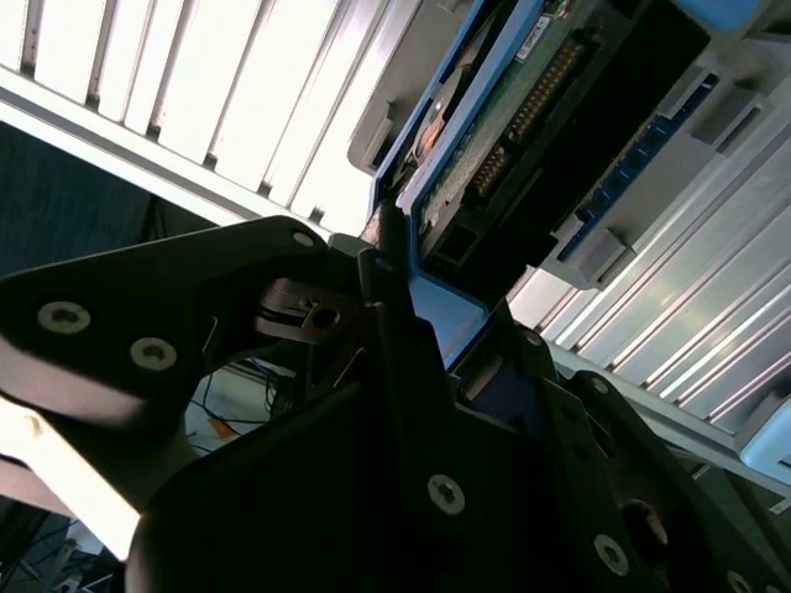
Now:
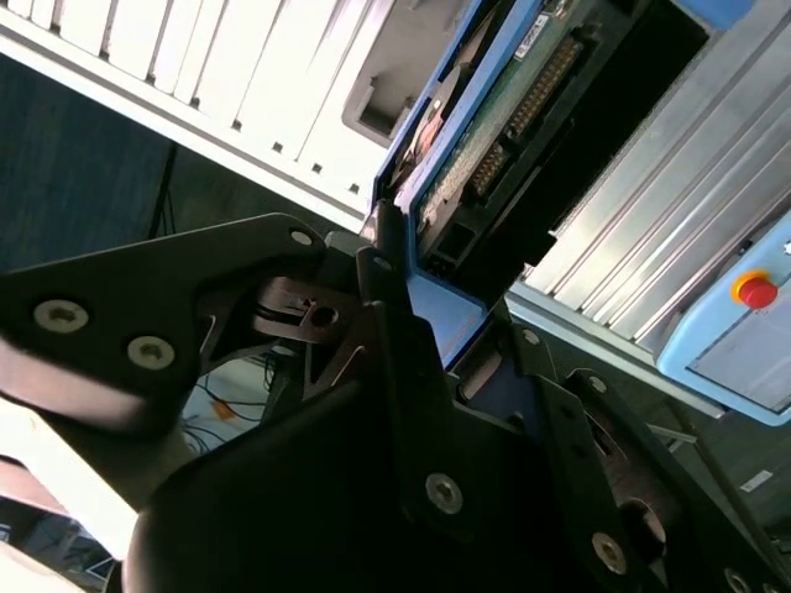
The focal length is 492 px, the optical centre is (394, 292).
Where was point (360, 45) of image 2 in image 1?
[373, 58]
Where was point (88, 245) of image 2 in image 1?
[77, 254]
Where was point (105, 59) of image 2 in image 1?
[32, 77]
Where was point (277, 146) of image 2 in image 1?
[264, 187]
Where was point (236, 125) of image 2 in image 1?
[209, 161]
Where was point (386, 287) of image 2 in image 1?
on the gripper
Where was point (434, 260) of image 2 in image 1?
moved
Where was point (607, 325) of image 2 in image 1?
[674, 401]
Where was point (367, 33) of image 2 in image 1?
[383, 44]
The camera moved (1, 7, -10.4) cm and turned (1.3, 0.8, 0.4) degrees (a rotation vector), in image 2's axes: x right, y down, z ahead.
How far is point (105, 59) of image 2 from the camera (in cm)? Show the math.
In image 1: (32, 77)
Lens distortion: small
Corrected for the turn = (32, 77) rotated by (-1.3, -0.8, -0.4) degrees = (23, 91)
Shift in x = 23 − 105 = -82 px
Pixels from centre = 23 − 394 = -371 px
Depth = (focal length × move right − pixels from centre × move ahead) / shift = (492 × 1 − (-371) × (-10.4)) / (-82) = (492 − 3858.4) / (-82) = -3366.4 / (-82) = 41.1 cm
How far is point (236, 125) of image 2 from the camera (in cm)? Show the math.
In image 1: (209, 161)
Lens distortion: small
Corrected for the turn = (209, 161) rotated by (-1.3, -0.8, -0.4) degrees = (201, 174)
Shift in y = 174 − 125 = 49 px
Pixels from centre = 174 − 292 = -118 px
Depth = (focal length × move down − pixels from centre × move ahead) / shift = (492 × 7 − (-118) × (-10.4)) / 49 = (3444 − 1227.2) / 49 = 2216.8 / 49 = 45.2 cm
